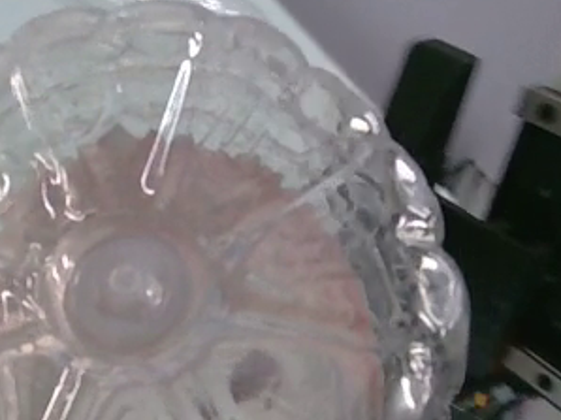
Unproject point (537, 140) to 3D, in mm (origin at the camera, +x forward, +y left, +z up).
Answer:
(234, -76, 20)

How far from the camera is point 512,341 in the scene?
247 mm

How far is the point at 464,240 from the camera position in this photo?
24.7 cm

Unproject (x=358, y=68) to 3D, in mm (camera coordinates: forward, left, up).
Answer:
(870, -86, 160)

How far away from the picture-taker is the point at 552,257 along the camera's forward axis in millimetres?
236

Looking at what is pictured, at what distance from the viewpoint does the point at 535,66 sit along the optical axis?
31.78 inches

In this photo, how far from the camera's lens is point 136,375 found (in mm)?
71

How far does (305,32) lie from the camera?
0.797 m

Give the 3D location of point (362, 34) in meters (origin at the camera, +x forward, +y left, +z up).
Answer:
(0.848, -0.088, 0.194)

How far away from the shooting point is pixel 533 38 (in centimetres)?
79.3

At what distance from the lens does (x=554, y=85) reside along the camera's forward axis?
23.4 cm

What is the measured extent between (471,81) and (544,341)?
8.6 cm

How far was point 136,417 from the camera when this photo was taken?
69 millimetres
